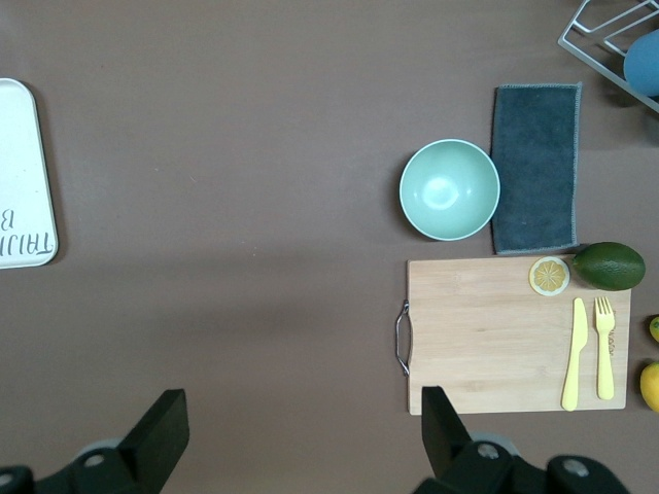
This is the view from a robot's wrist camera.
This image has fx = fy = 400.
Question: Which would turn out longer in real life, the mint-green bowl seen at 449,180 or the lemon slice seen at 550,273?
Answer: the mint-green bowl

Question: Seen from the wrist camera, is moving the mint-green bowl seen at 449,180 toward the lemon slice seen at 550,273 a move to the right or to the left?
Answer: right

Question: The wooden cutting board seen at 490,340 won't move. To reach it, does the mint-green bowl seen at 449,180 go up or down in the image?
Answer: down

